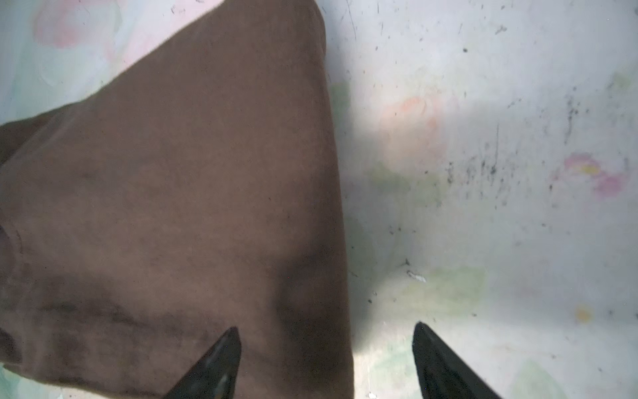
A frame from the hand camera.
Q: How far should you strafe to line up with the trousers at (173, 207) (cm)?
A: 9.4 to the left
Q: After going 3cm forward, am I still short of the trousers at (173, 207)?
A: yes
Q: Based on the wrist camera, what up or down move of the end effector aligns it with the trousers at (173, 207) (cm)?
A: 2.2 up
